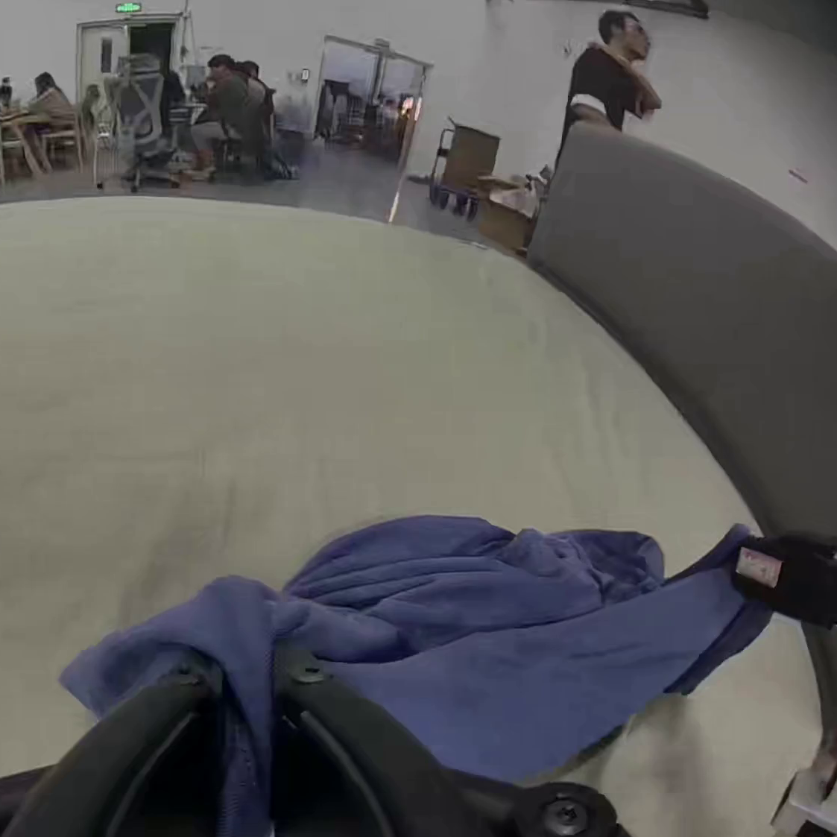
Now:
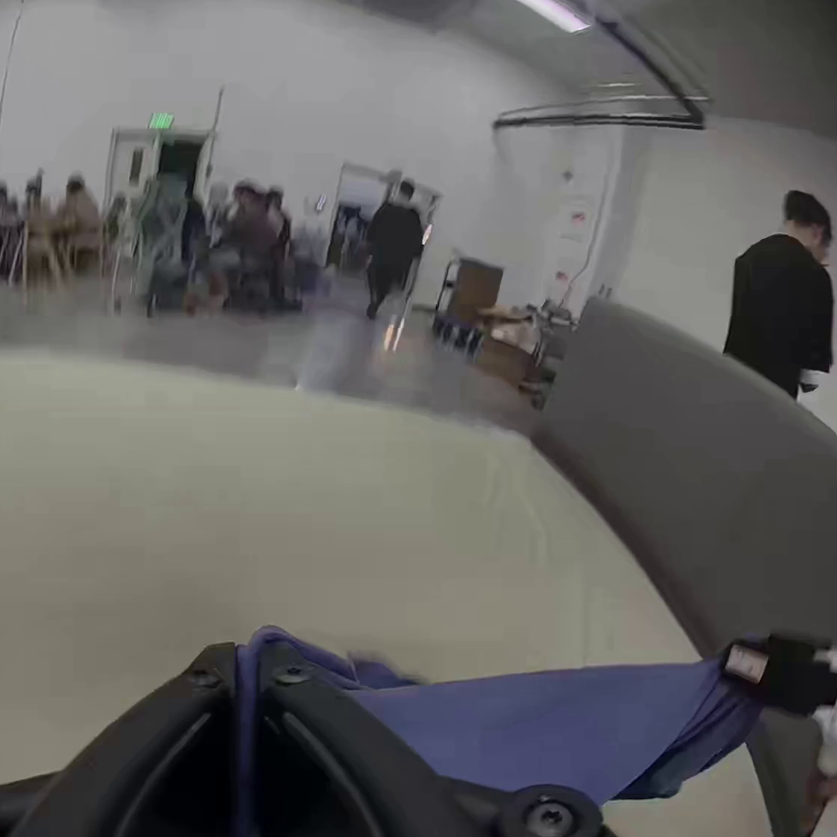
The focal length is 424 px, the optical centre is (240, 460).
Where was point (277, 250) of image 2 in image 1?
[261, 121]
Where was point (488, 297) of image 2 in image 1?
[485, 165]
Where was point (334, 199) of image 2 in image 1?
[318, 71]
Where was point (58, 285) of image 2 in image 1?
[37, 179]
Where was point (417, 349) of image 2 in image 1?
[414, 213]
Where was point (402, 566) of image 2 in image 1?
[400, 310]
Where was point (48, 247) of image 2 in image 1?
[23, 144]
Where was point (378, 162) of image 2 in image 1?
[362, 35]
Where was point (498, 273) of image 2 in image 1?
[494, 141]
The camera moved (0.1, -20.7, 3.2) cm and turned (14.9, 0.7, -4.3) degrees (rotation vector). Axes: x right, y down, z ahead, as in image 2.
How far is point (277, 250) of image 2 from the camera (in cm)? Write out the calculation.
In image 1: (261, 121)
Lens distortion: too large to triangulate
Depth by eye: about 371.2 cm
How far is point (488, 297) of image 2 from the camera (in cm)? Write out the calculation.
In image 1: (485, 165)
Lens distortion: too large to triangulate
Depth by eye: about 450.6 cm
